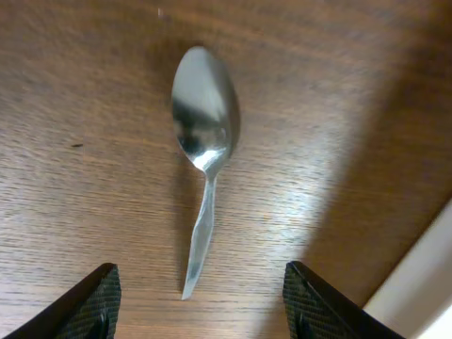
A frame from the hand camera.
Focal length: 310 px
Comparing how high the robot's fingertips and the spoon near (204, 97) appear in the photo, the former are lower.
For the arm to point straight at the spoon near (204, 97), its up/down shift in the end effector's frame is 4.8 cm up.
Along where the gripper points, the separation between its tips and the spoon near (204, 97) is 3.5 cm.
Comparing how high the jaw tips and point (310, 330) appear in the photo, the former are higher.
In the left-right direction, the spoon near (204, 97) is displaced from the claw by 0.1 cm to the right.
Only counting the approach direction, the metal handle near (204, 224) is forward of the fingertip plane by 5.2 cm.
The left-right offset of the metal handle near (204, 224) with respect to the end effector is 0.1 cm to the right.
